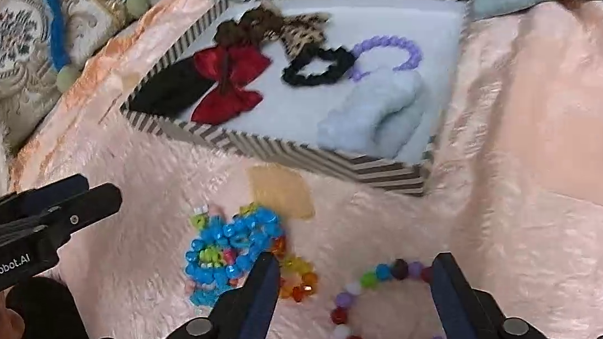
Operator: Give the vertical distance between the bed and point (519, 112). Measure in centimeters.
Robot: 1.8 cm
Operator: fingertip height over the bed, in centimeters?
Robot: 6.0 cm
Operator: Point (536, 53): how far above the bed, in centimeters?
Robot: 1.9 cm
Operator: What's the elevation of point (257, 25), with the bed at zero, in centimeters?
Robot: 2.9 cm
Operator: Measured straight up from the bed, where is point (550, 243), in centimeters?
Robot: 0.0 cm
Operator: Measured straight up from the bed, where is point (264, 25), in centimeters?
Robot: 2.9 cm
